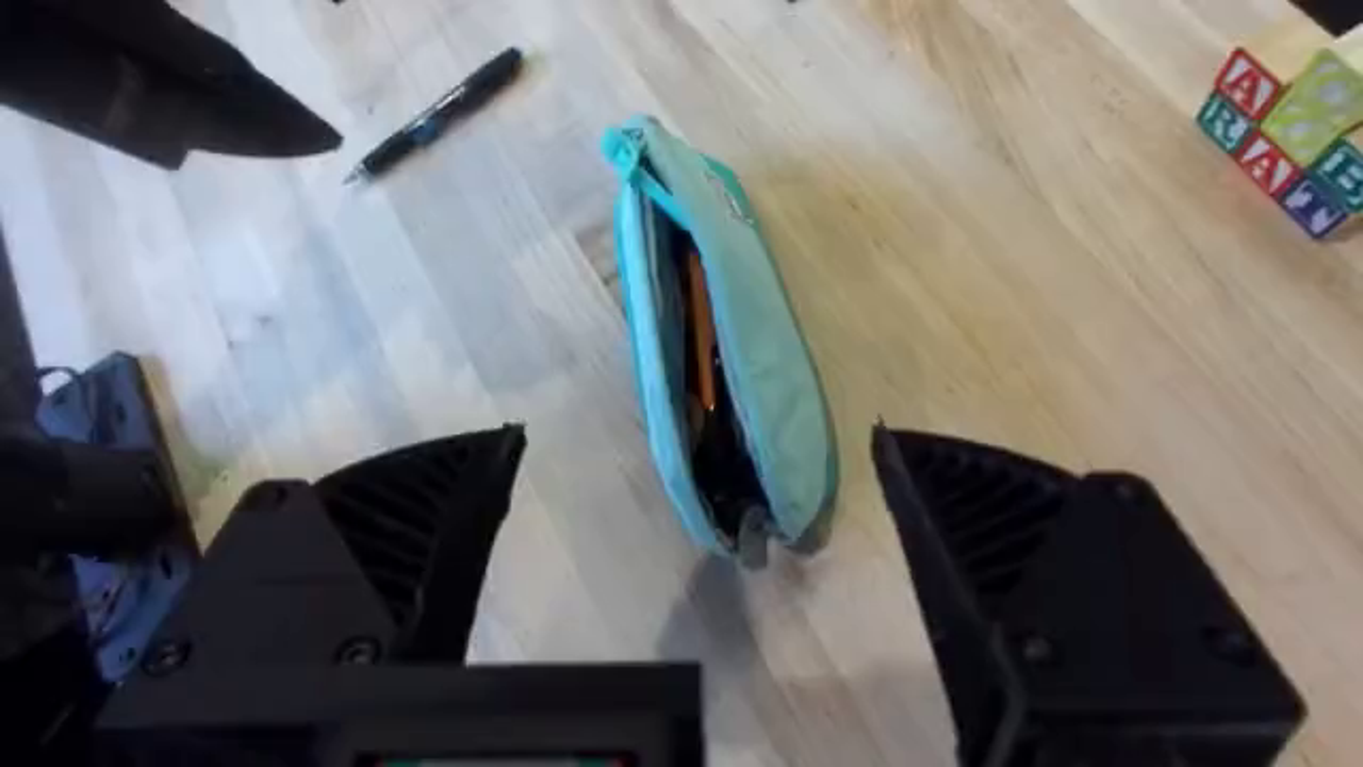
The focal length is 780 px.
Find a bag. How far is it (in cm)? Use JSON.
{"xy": [712, 435], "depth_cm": 38.3}
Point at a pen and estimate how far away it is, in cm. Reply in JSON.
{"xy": [471, 94], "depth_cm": 51.7}
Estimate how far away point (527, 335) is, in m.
0.462
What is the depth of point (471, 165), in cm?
50.8
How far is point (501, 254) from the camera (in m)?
0.483
